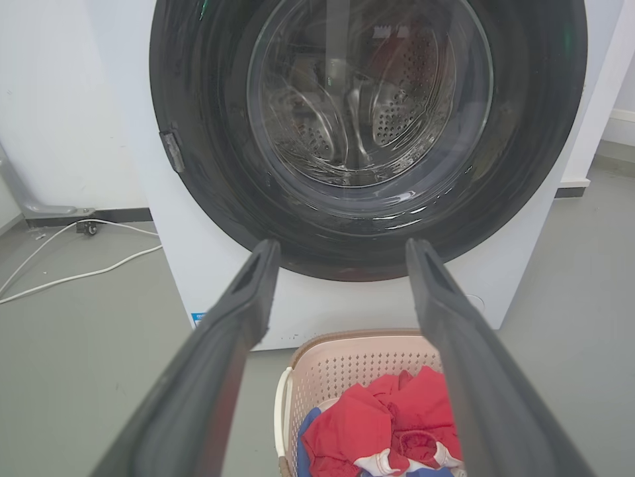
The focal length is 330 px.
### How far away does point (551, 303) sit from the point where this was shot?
748 millimeters

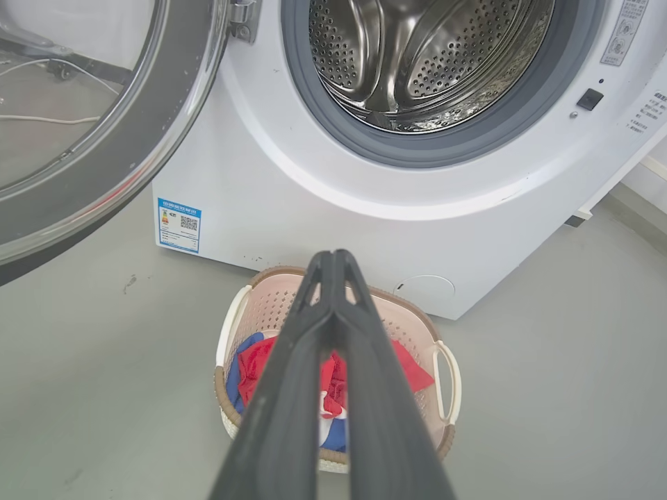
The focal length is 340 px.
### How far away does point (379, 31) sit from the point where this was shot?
680 millimeters

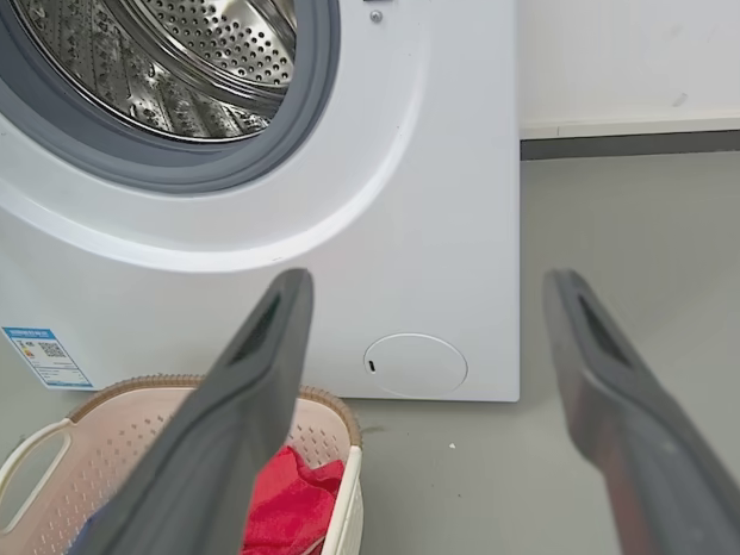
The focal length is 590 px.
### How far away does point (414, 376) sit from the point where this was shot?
665 millimeters

